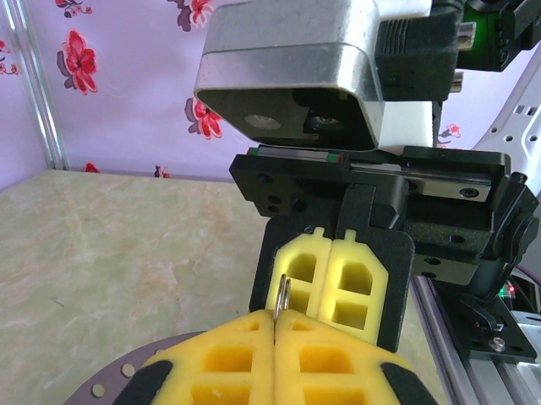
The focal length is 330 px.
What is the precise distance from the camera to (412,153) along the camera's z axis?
12.0 cm

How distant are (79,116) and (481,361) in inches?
32.00

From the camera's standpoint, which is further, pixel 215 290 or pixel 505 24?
pixel 215 290

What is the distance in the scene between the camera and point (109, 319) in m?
0.348

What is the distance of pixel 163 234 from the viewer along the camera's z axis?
19.72 inches

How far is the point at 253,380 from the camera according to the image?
0.059 m

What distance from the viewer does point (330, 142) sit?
0.319ft

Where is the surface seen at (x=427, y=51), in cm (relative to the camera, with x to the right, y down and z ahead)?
(3.2, -3.1, 6.8)

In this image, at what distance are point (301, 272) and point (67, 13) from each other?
75.4 centimetres

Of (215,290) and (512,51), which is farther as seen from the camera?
(215,290)

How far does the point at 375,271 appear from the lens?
10.6 centimetres

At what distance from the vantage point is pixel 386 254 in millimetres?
106

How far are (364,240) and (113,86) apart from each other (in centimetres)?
71.7

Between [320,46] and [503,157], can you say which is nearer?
[320,46]

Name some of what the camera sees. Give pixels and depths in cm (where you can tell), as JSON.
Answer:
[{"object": "floral wall", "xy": [76, 67], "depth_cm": 67.2}, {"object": "keyring", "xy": [283, 297]}, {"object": "marbled table", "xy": [111, 253], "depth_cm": 45.2}]

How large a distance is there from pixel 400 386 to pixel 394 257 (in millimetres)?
53

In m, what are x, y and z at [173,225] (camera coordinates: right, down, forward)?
(-0.152, 0.037, 0.522)

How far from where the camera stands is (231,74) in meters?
0.076
